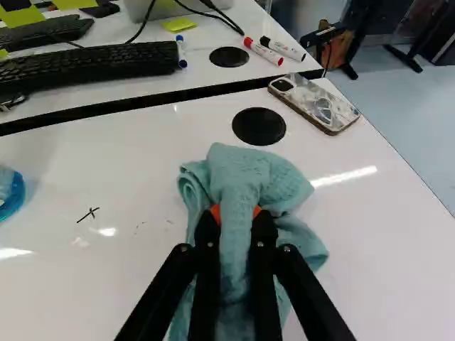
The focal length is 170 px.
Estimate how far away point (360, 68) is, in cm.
184.6
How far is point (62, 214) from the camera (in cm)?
20.3
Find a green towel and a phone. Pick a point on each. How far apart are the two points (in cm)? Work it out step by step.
Green towel: at (263, 167), depth ≈ 16.0 cm
Phone: at (314, 104), depth ≈ 30.0 cm
Difference in the image plane ≈ 16.6 cm
Depth difference = 30.0 - 16.0 = 14.0 cm
Straight-line distance = √(difference in the image plane² + depth difference²) = √(16.6² + 14.0²) = 21.7 cm
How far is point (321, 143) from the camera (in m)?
0.269
